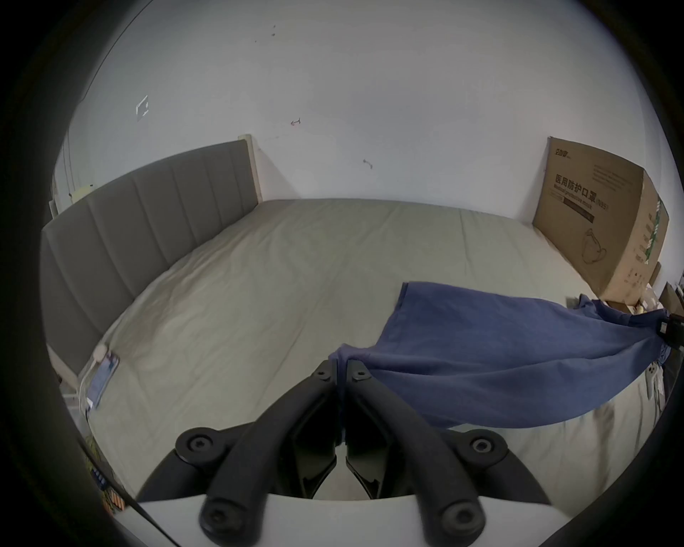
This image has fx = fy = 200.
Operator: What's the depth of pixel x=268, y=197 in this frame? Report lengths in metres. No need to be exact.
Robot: 1.03 metres
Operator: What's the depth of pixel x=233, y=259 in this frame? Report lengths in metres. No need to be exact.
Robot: 0.52 metres
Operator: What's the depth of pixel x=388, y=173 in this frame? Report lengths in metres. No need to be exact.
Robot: 0.84 metres
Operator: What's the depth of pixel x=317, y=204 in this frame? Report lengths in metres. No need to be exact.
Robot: 0.88 metres
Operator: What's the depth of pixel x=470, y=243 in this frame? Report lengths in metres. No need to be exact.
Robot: 0.55 metres
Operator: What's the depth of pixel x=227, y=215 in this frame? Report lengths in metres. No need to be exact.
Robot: 0.77 metres
